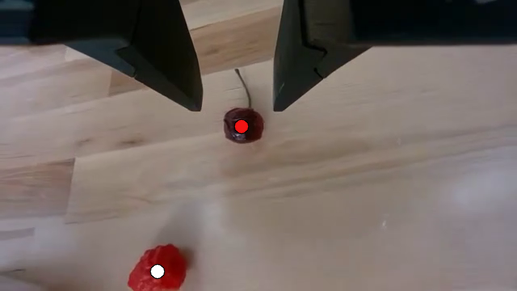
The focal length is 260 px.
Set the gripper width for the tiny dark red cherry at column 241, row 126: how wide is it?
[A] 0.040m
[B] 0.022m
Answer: B
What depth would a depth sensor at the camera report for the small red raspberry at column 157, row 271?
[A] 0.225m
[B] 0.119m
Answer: B
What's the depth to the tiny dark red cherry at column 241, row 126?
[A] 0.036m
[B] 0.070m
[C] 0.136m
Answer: C
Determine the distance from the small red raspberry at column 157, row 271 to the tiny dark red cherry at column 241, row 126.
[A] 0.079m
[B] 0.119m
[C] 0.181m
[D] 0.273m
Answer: A
